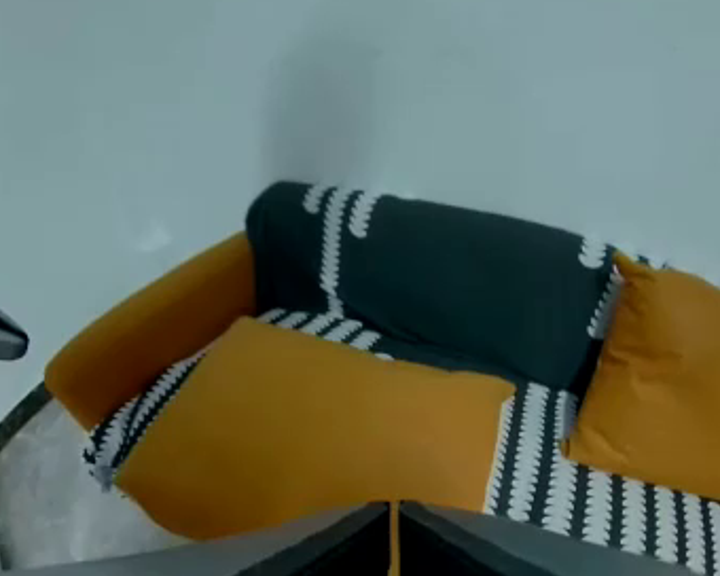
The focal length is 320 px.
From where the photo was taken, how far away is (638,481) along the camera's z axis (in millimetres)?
326

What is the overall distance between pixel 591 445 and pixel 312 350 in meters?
0.46

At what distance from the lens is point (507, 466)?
0.41 metres

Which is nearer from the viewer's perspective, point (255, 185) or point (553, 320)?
point (553, 320)

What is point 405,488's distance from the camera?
309mm

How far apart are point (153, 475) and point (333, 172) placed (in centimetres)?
65.8

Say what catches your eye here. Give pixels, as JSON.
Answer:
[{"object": "smaller orange cushion", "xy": [714, 384]}]

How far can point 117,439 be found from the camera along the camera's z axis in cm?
46.6

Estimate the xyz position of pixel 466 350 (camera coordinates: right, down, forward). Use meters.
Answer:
(0.218, 0.124, 0.616)

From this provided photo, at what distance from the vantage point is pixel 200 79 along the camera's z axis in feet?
2.43

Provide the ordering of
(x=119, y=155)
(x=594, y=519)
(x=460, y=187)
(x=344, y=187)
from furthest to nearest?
(x=119, y=155) → (x=344, y=187) → (x=460, y=187) → (x=594, y=519)

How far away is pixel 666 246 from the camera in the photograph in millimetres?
427

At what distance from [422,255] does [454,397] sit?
0.31 meters

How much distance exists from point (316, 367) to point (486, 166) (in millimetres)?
459

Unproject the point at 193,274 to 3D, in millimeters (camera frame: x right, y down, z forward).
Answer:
(-364, -38, 673)

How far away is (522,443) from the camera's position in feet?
1.44

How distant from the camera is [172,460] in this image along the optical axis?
362 mm
